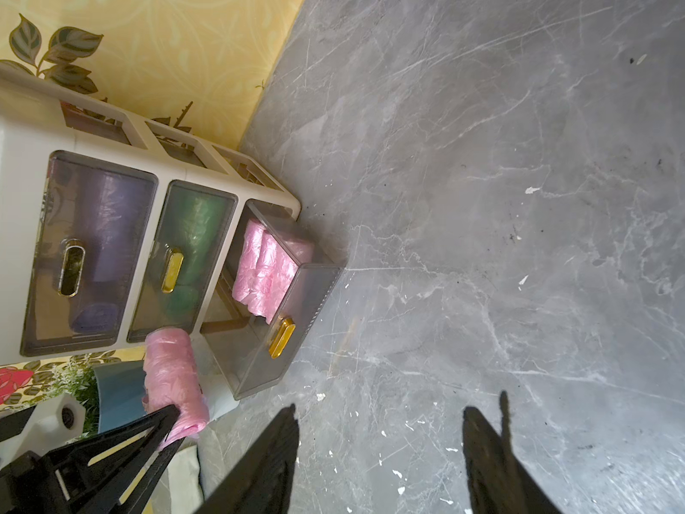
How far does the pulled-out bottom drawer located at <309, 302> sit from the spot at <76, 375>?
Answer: approx. 46.6 cm
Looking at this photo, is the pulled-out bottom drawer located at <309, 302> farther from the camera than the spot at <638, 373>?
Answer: yes
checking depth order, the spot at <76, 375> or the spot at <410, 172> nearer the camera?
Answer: the spot at <410, 172>
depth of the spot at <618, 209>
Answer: approx. 18.0 cm
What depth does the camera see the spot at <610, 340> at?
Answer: approx. 17.8 cm
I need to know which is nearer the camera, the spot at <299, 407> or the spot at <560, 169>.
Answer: the spot at <560, 169>
